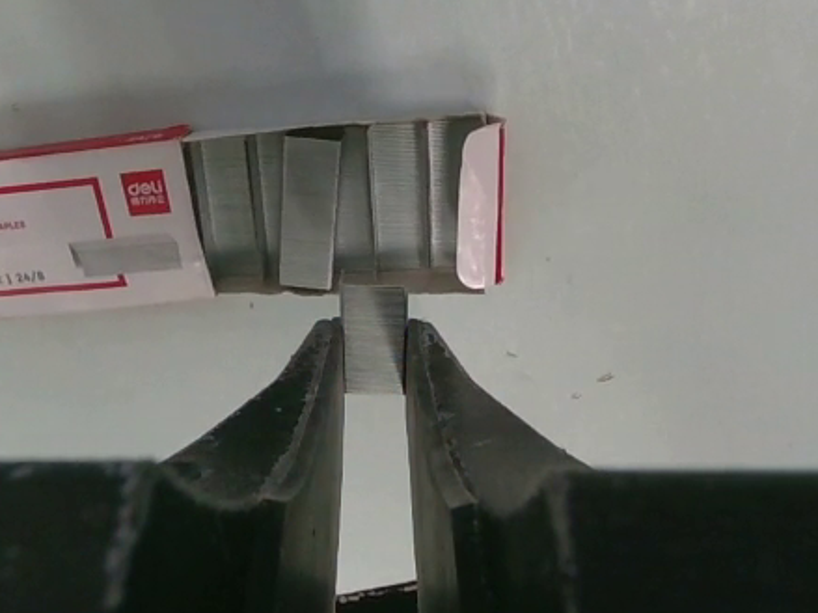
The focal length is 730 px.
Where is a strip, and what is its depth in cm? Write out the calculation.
Pixel: (375, 306)
Edges: (373, 286), (373, 394)
Apparent size = 394 - 286 = 108 px
Real size ~ 2.2 cm
Depth = focal length * real size / apparent size = 730 * 2.2 / 108 = 14.9 cm
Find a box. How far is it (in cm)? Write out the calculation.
Pixel: (58, 231)
Edges: (200, 133), (209, 297)
Apparent size = sqrt((209 - 200)**2 + (297 - 133)**2) = 164 px
Real size ~ 3.8 cm
Depth = focal length * real size / apparent size = 730 * 3.8 / 164 = 16.9 cm
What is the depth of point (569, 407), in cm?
19.0
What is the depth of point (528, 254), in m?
0.174
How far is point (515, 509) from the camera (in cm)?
4.1
